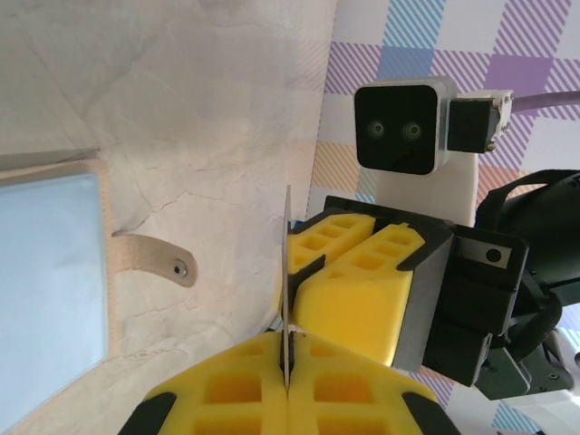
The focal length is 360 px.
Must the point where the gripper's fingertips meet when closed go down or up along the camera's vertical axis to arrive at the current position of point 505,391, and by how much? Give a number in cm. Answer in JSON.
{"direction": "down", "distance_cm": 8.2}

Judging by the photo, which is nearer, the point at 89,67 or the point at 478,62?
the point at 89,67

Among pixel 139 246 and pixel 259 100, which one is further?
pixel 259 100

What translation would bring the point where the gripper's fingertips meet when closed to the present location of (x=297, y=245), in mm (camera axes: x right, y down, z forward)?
(4, -25, 48)

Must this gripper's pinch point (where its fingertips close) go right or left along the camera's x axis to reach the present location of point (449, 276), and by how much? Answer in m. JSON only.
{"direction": "right", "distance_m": 0.075}

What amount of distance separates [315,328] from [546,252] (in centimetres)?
15.5

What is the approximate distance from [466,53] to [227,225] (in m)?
0.510

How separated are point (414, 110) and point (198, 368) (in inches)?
5.53

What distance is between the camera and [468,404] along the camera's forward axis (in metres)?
0.655

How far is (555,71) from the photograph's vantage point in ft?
1.780

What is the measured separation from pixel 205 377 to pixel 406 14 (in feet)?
2.213

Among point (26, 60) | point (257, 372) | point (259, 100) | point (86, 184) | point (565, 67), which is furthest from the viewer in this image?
point (565, 67)

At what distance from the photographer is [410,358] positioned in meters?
0.138

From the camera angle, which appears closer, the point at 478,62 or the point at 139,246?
the point at 139,246

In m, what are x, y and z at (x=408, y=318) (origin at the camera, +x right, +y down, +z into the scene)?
(0.043, 0.035, 0.124)

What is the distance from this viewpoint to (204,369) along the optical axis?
70 millimetres

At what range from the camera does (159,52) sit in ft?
0.621

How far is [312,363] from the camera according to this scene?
7.2 cm

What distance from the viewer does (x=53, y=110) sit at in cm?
13.8

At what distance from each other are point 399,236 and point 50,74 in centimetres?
15.0

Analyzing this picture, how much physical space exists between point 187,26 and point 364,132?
12.3cm

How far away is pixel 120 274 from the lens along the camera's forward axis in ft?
0.639

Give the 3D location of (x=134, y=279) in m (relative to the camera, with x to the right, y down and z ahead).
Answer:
(-0.089, 0.036, 0.209)

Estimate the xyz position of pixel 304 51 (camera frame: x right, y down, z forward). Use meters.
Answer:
(0.024, -0.207, 0.437)

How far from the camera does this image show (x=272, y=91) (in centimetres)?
36.2

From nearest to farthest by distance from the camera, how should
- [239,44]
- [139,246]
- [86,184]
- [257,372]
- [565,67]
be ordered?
[257,372] < [86,184] < [139,246] < [239,44] < [565,67]

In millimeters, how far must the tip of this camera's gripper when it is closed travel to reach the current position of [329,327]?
26
